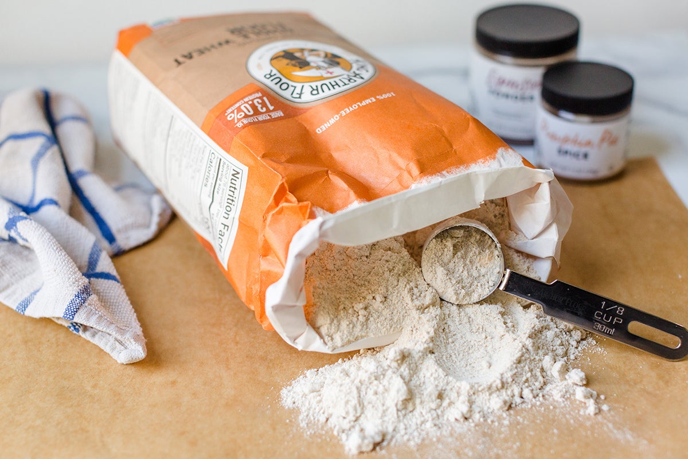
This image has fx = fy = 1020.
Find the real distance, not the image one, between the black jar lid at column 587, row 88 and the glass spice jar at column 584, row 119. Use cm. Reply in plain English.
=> That's roughly 1.8 centimeters.
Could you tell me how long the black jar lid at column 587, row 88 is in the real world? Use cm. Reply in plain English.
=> Roughly 5.4 centimeters at its longest.
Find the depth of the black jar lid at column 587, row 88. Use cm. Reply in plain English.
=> It's roughly 60.5 centimeters from the lens.
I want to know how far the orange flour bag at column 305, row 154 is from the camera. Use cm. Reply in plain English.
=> Its depth is about 51.6 centimeters.
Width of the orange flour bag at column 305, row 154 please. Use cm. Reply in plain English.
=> I'd say 15.3 centimeters.
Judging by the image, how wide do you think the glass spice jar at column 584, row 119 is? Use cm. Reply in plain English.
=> It's about 5.5 centimeters across.
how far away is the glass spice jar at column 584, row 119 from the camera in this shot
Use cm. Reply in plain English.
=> Roughly 60.6 centimeters.
